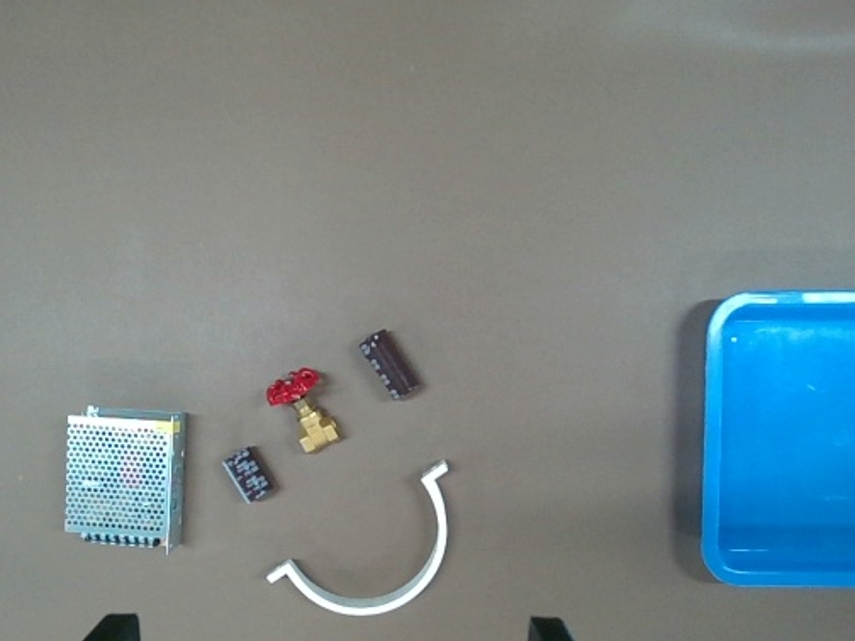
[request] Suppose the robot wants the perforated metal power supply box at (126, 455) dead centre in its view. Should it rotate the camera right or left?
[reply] left
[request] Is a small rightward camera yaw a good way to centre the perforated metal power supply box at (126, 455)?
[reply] no
